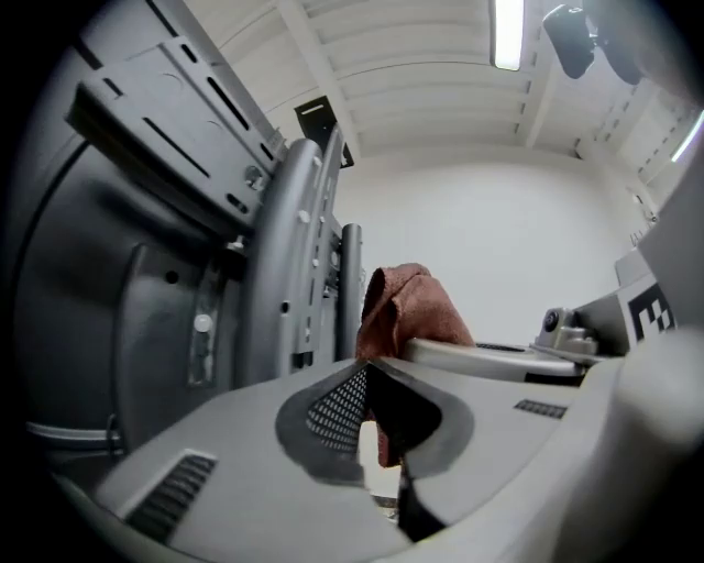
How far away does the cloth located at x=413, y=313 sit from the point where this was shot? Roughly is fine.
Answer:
10 cm.
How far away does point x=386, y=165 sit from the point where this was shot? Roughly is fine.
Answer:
116 cm.
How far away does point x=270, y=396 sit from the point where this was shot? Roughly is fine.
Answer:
6 cm.
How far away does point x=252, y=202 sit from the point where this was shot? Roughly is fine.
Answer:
15 cm.
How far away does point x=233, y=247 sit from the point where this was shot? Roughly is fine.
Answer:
15 cm.
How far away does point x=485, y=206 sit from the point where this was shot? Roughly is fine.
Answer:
84 cm.
